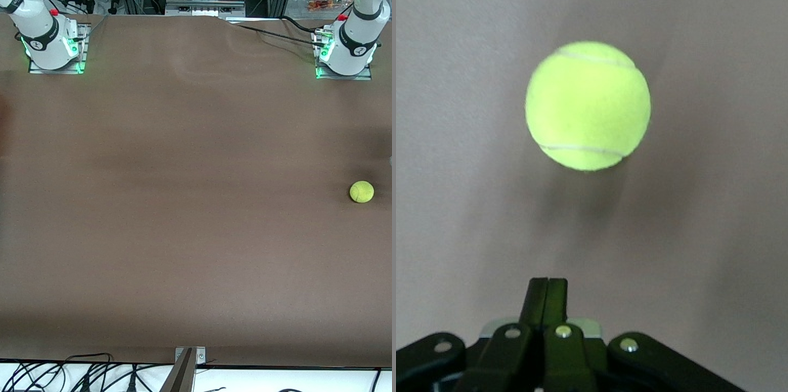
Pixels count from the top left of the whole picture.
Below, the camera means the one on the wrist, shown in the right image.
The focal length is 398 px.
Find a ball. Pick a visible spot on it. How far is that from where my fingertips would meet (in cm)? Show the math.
Where the fingertips would meet: pixel (547, 300), depth ≈ 16.4 cm
Ball: pixel (586, 106), depth ≈ 18.2 cm
Ahead = object depth − fingertip depth = 18.2 − 16.4 = 1.8 cm
Right of the fingertips ≈ 1.7 cm
Down from the fingertips ≈ -8.3 cm
Total distance = √(ahead² + right² + down²) = √(1.8² + 1.7² + (-8.3)²) = 8.7 cm
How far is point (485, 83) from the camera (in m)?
0.221
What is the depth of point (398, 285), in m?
0.233
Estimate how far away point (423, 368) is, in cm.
10.0
